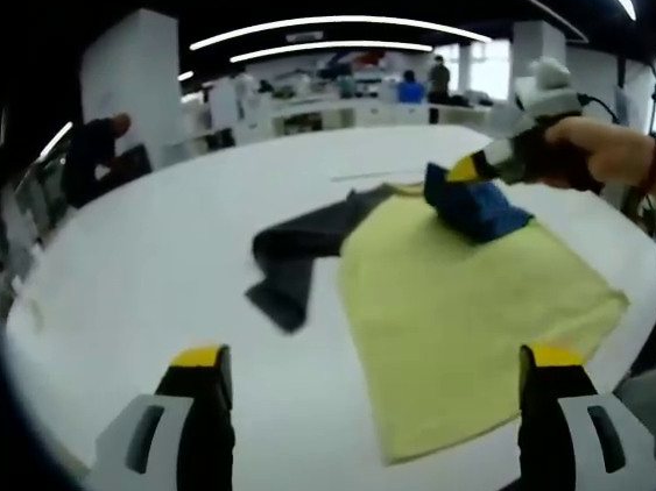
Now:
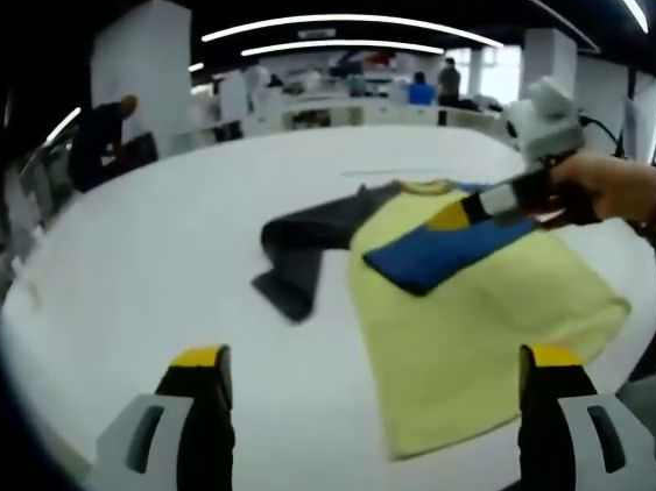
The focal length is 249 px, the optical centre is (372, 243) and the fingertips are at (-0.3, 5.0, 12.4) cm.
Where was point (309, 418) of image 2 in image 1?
[305, 423]
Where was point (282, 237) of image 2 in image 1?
[272, 248]
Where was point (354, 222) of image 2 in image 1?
[345, 228]
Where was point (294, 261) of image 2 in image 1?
[286, 270]
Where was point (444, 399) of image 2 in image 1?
[439, 402]
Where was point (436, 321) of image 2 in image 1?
[430, 324]
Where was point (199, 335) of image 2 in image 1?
[196, 341]
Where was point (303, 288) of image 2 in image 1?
[295, 297]
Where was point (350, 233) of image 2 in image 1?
[340, 239]
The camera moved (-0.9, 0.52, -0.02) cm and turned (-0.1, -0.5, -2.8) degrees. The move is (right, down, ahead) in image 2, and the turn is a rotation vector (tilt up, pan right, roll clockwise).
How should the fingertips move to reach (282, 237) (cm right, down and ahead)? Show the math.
In image 1: (272, 248)
Lens distortion: small
Corrected for the turn = (272, 248) rotated by (0.1, 0.5, 2.8) degrees = (274, 243)
Shift in x = 274 - 282 = -8 px, too small to triangulate
Depth by eye ≈ 30.5 cm
Right of the camera ≈ -11.6 cm
Down from the camera ≈ -0.8 cm
Offset = (right, down, depth) - fingertips = (-11.6, -0.8, 30.5) - (-0.3, 5.0, 12.4) = (-11.3, -5.8, 18.1) cm
If I closed now, would that point be between the fingertips? no
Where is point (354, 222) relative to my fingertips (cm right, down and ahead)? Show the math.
In image 1: (345, 228)
Lens distortion: small
Corrected for the turn = (345, 228) rotated by (0.1, 0.5, 2.8) degrees = (348, 226)
Shift in x = 348 - 354 = -6 px, too small to triangulate
Depth by eye ≈ 35.3 cm
Right of the camera = (x - centre x) * depth / focal length = (354 - 372) * 35.3 / 249 = -2.6 cm
Down from the camera = (y - centre y) * depth / focal length = (222 - 243) * 35.3 / 249 = -3.0 cm
Offset = (right, down, depth) - fingertips = (-2.6, -3.0, 35.3) - (-0.3, 5.0, 12.4) = (-2.3, -8.0, 22.9) cm
If I closed now, would that point be between the fingertips? no
